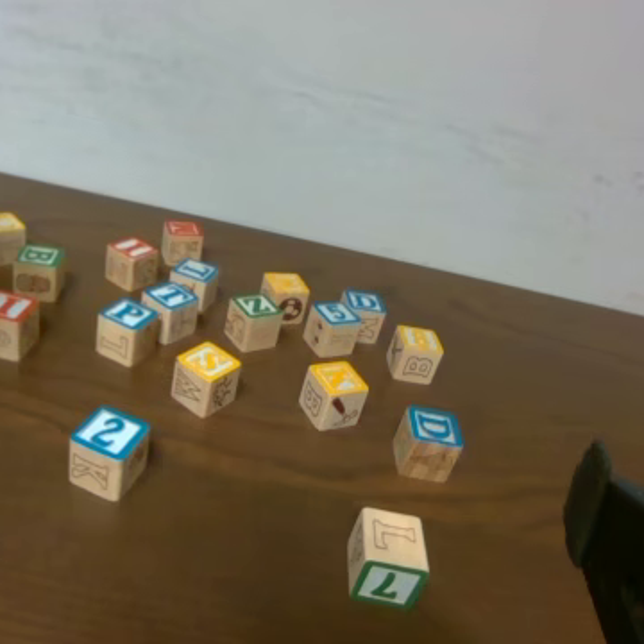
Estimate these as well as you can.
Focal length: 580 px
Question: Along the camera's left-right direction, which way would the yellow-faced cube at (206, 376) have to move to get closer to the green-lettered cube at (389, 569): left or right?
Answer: right

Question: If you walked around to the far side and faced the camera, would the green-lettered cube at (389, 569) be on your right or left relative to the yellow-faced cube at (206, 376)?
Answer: left

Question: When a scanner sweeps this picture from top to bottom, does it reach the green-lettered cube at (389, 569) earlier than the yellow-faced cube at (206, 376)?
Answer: no

